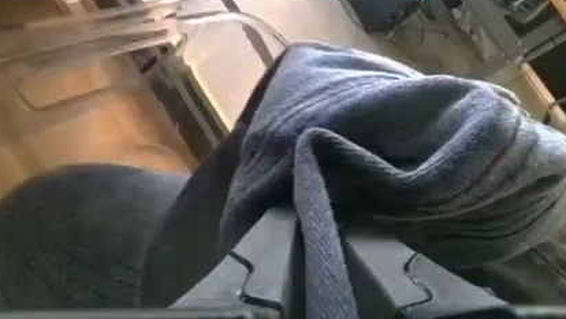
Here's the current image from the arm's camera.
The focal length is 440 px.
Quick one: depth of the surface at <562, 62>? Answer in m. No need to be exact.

3.32

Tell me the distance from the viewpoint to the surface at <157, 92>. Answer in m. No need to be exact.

0.29

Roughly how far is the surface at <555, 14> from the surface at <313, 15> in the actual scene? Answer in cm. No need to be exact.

119

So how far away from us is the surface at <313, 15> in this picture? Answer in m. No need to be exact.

2.09

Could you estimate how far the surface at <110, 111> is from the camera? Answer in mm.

265

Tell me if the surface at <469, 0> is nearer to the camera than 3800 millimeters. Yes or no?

yes

